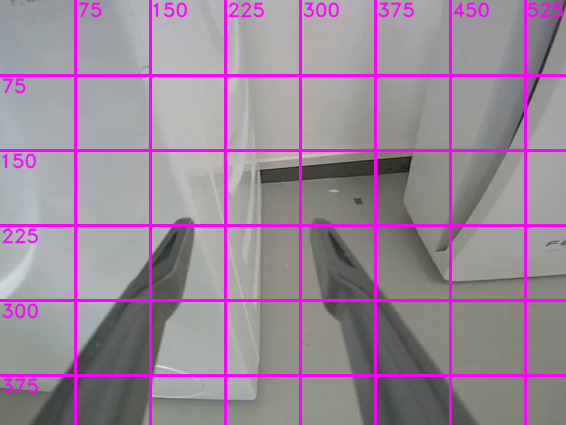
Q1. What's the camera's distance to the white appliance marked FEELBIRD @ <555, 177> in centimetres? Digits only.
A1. 35.9

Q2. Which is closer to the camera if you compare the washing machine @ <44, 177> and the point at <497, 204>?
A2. washing machine @ <44, 177>

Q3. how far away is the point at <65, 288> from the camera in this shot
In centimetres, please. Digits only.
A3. 20.8

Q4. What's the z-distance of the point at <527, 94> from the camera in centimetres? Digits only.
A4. 33.6

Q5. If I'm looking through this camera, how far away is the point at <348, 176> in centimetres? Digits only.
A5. 76.8

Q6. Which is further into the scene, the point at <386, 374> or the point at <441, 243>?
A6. point at <441, 243>

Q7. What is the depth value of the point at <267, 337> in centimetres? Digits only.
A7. 45.8

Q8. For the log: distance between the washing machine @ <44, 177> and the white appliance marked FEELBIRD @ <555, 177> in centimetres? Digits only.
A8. 48.6

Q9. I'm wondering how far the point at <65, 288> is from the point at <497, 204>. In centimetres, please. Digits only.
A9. 47.1

